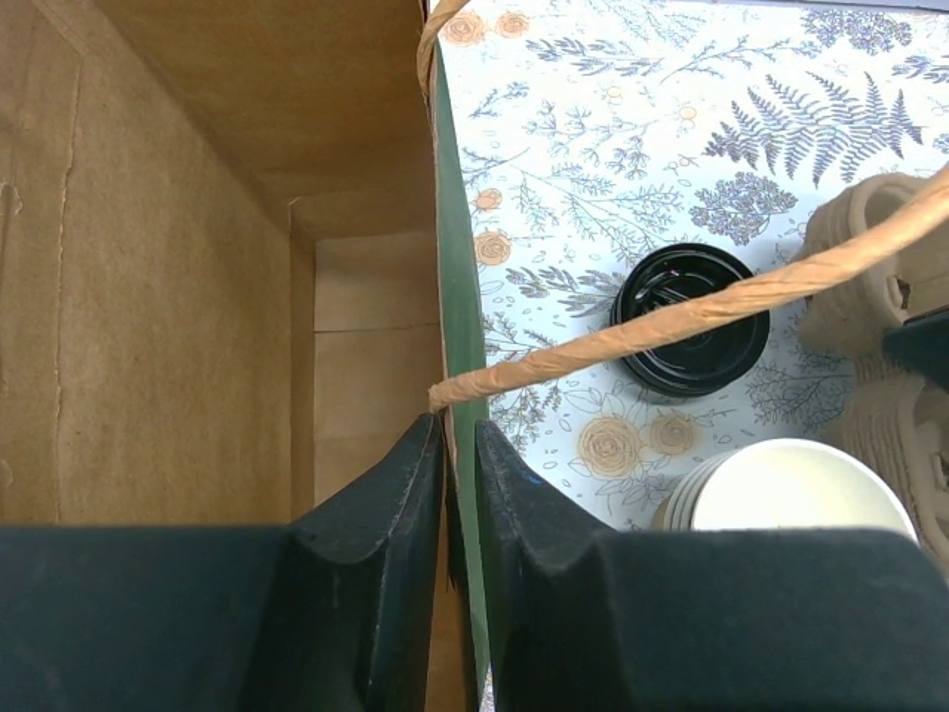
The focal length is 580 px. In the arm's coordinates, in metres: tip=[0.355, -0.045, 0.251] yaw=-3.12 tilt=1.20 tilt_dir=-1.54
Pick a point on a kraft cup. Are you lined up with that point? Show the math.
Kraft cup: pixel (789, 482)
Going straight down, the gripper lands at: (457, 431)
Error right in the picture ≈ 0.134 m
Error up in the picture ≈ -0.001 m
Picture right, in the arm's axes = (cos(yaw), sin(yaw)) = (cos(-3.12), sin(-3.12)) = (-1.000, -0.022)
Picture up, in the arm's axes = (-sin(yaw), cos(yaw)) = (0.022, -1.000)
Move = error right · picture right + error up · picture up = 0.134 · (-1.000, -0.022) + (-0.001) · (0.022, -1.000) = (-0.134, -0.002) m
New position = tip + move = (0.355, -0.045) + (-0.134, -0.002) = (0.221, -0.047) m
Distance to move = √((-0.134)² + (-0.002)²) = 0.134 m
Lined up (within 0.02 m)? 0.134 ≥ 0.02, so no
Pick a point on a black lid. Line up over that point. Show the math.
Black lid: pixel (693, 367)
Going straight down, the gripper lands at: (457, 431)
Error right in the picture ≈ 0.132 m
Error up in the picture ≈ 0.077 m
Picture right, in the arm's axes = (cos(yaw), sin(yaw)) = (cos(-3.12), sin(-3.12)) = (-1.000, -0.022)
Picture up, in the arm's axes = (-sin(yaw), cos(yaw)) = (0.022, -1.000)
Move = error right · picture right + error up · picture up = 0.132 · (-1.000, -0.022) + 0.077 · (0.022, -1.000) = (-0.130, -0.080) m
New position = tip + move = (0.355, -0.045) + (-0.130, -0.080) = (0.225, -0.125) m
Distance to move = √((-0.130)² + (-0.080)²) = 0.153 m
Lined up to begin with (within 0.02 m)? 0.153 ≥ 0.02, so no
